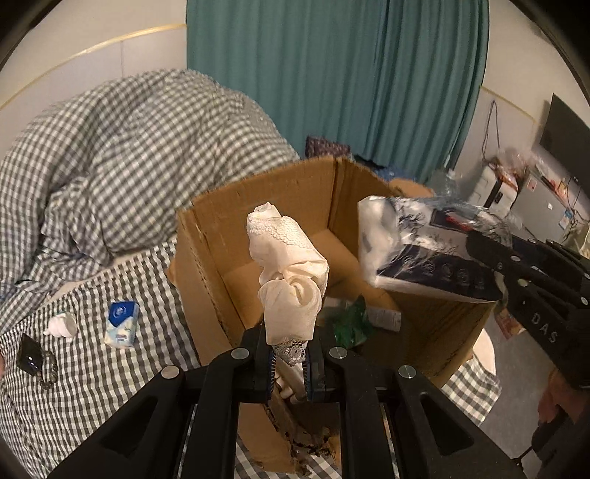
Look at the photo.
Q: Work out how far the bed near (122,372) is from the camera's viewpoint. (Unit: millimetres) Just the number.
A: 228
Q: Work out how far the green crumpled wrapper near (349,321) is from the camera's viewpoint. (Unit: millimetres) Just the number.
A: 245
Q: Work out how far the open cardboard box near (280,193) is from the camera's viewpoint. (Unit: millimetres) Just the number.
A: 307
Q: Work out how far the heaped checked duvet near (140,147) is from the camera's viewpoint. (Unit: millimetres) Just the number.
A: 293
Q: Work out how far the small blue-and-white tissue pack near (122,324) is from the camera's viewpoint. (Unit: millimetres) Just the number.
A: 260
